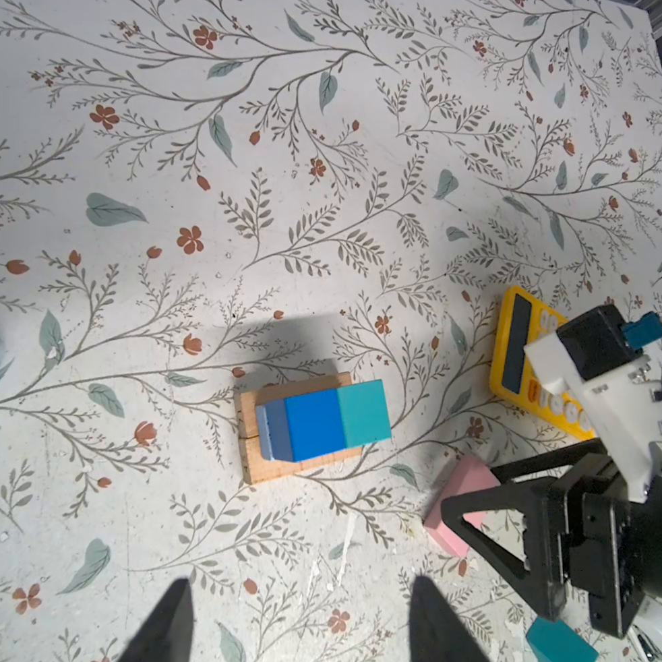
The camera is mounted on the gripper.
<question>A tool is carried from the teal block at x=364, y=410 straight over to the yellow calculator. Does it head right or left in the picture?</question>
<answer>right</answer>
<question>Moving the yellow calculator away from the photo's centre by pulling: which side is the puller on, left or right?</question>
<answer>right</answer>
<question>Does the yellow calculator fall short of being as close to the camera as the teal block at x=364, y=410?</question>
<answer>yes</answer>
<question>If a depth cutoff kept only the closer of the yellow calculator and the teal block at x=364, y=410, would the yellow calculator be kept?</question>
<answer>no</answer>
